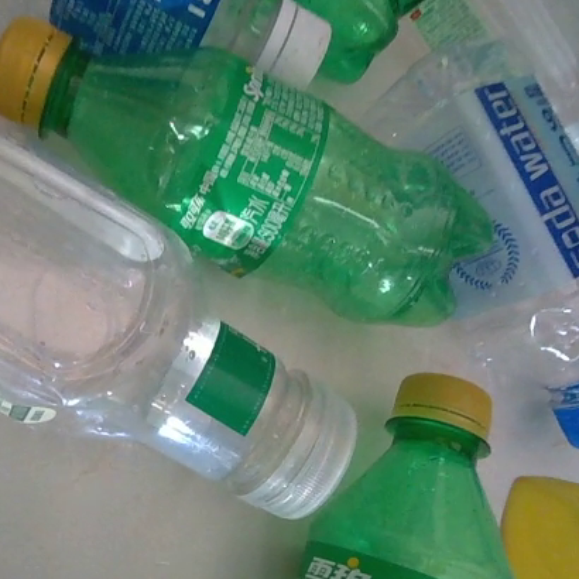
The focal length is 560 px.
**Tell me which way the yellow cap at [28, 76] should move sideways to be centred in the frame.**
right

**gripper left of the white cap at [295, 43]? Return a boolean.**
true

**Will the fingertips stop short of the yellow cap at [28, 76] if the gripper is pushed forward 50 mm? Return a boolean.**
true

